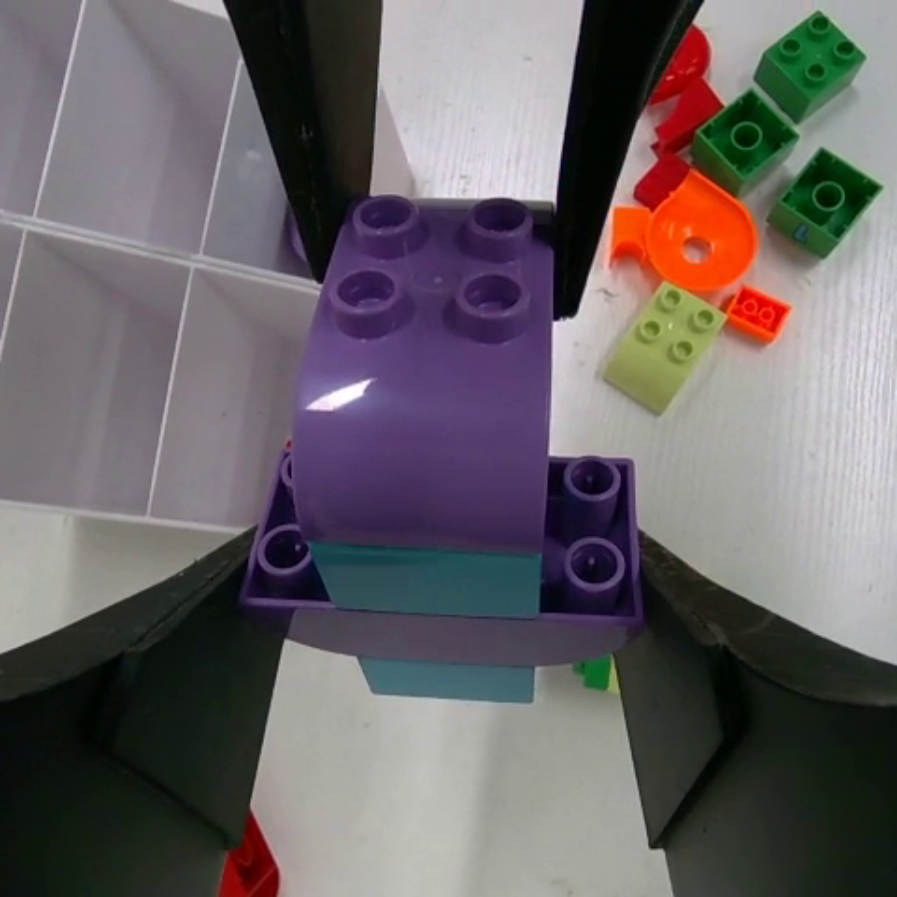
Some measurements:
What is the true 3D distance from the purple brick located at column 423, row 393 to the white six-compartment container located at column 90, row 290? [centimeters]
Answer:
Around 24.7 cm
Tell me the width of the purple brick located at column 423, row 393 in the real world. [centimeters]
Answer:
Around 3.1 cm
